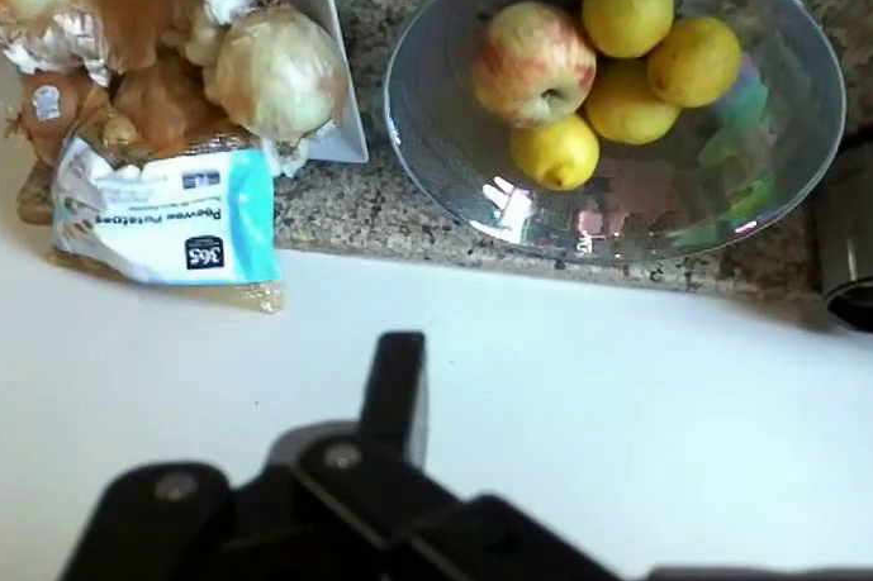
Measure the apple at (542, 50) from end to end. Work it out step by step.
Real size ≈ 8.3 cm
Endpoints: (502, 118), (565, 13)
Apparent size = √((565 − 502)² + (118 − 13)²) = 122 px
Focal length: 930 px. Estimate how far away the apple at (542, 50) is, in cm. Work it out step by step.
Depth = focal length × real size ÷ apparent size = 930 × 8.3 ÷ 122 = 63.3 cm
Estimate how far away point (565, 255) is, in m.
0.715
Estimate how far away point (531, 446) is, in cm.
69.8
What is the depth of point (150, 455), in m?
0.693
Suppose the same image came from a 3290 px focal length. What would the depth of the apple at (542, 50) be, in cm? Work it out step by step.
Depth = focal length × real size ÷ apparent size = 3290 × 8.3 ÷ 122 = 223.8 cm
